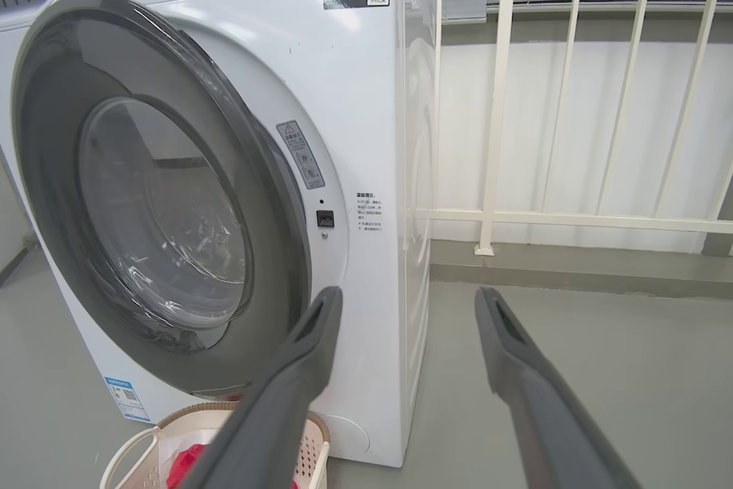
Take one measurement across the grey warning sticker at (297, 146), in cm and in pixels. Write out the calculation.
Real size ~ 8.7 cm
Opposite edges: (285, 123), (318, 187)
Size in pixels = sqrt((318 - 285)**2 + (187 - 123)**2) = 72 px
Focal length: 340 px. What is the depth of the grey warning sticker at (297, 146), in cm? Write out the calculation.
Depth = focal length * real size / size in pixels = 340 * 8.7 / 72 = 41.1 cm
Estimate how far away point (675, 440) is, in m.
0.668
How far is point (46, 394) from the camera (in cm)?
84.1
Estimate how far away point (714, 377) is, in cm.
82.3
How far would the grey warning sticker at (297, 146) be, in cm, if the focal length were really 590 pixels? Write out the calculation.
Depth = focal length * real size / size in pixels = 590 * 8.7 / 72 = 71.3 cm
